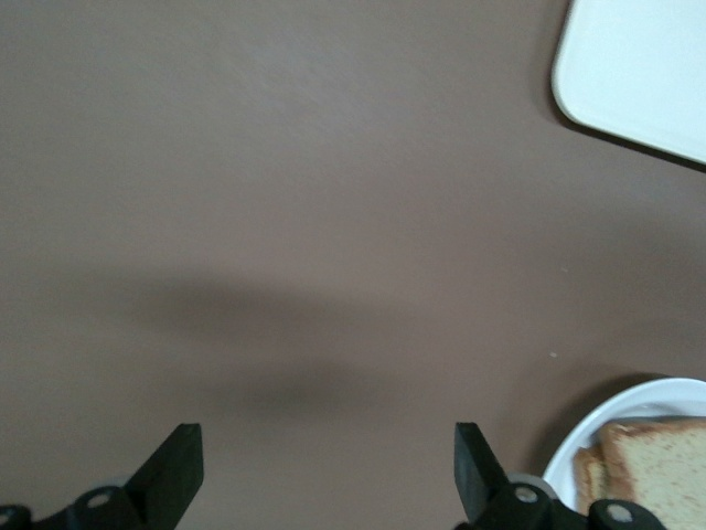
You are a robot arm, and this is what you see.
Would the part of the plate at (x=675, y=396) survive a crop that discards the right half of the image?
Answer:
No
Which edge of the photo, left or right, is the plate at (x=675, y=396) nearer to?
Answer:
Right
